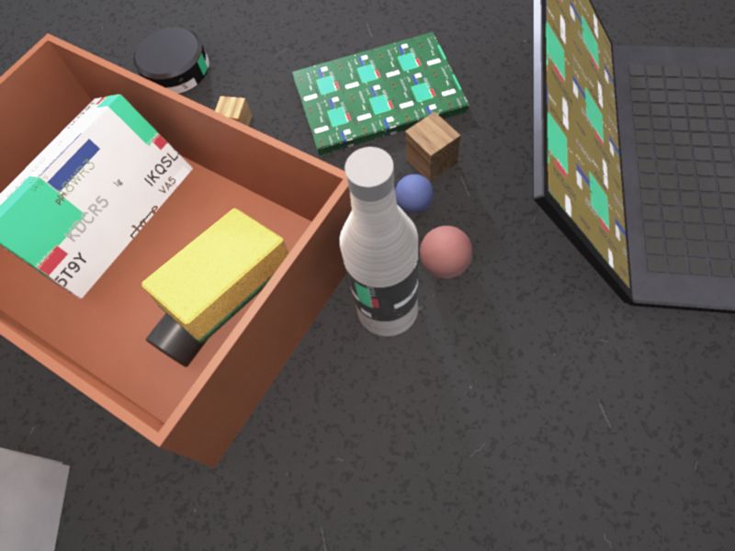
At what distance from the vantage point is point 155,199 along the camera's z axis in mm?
583

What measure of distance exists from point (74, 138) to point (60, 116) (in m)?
0.15

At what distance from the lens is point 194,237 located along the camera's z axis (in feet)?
2.00

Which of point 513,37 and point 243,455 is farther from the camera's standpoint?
point 513,37

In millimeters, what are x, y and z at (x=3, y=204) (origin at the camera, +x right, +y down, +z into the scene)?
(-330, -65, 516)

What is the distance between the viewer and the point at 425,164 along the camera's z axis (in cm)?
60.0

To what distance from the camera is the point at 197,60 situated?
0.68 meters

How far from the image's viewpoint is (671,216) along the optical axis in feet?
1.85

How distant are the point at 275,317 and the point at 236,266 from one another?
5.8cm

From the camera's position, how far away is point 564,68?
0.49 meters

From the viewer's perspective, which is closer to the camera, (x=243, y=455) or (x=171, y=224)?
(x=243, y=455)

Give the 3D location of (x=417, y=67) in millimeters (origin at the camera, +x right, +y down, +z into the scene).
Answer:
(59, -247, 675)

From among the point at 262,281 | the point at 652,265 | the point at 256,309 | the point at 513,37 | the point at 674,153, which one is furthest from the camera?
the point at 513,37

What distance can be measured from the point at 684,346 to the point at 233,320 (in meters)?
0.42

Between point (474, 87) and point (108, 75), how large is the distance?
0.40m

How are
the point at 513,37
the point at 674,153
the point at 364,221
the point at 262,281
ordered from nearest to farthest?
1. the point at 364,221
2. the point at 262,281
3. the point at 674,153
4. the point at 513,37

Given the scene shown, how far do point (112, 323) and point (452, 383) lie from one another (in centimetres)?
34.3

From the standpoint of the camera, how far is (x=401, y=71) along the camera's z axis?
2.214 feet

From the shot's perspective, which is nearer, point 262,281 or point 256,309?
point 256,309

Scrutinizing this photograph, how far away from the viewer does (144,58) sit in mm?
687

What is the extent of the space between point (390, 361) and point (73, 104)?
1.528 feet

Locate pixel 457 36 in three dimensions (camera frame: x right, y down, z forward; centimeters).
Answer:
(11.1, -29.8, 70.9)

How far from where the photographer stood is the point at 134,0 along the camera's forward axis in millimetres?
787
